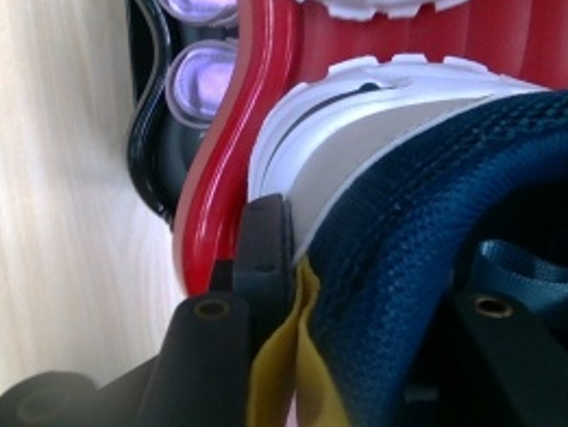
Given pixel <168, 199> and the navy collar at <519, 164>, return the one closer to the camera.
navy collar at <519, 164>
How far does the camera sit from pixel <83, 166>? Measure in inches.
17.3
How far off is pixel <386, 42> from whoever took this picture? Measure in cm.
15.1
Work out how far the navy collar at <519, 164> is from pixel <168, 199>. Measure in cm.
32.5
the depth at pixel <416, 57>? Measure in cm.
15.0
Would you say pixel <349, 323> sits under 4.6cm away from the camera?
no
